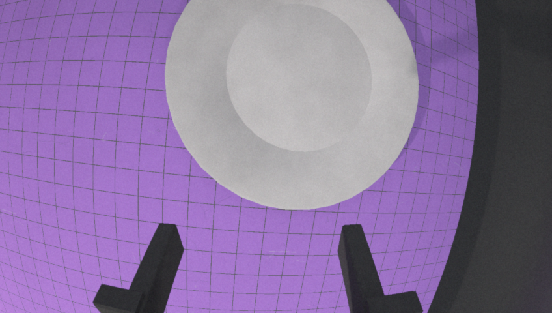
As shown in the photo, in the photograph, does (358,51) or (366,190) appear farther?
(366,190)

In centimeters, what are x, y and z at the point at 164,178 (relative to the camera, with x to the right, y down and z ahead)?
(-10.7, 2.2, 24.3)

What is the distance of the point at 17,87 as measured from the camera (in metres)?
0.20

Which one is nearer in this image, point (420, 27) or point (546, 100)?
point (420, 27)

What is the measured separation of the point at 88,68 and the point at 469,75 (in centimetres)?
46.3

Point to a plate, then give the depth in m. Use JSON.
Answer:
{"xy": [292, 96], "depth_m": 0.252}

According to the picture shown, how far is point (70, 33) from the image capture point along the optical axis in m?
0.20

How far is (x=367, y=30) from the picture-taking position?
0.25 metres

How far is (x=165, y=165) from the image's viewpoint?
242mm

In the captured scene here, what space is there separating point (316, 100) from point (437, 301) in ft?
2.22

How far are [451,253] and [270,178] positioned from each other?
23.71 inches

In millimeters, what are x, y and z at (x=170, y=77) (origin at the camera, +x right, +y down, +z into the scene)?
(-93, -69, 217)

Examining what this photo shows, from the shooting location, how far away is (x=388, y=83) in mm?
263

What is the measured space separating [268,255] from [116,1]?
312 mm

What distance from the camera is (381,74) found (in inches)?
10.33

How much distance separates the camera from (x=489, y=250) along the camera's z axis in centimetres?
44.7

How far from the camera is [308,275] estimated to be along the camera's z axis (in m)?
0.28
